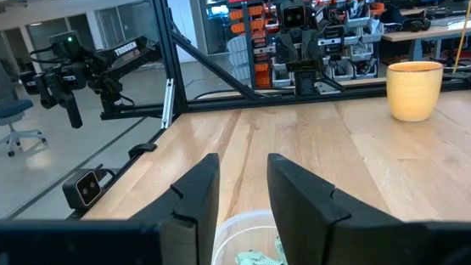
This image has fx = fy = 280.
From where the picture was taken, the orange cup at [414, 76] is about 48.9 cm away.
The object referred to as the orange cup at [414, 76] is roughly 11.7 cm long.
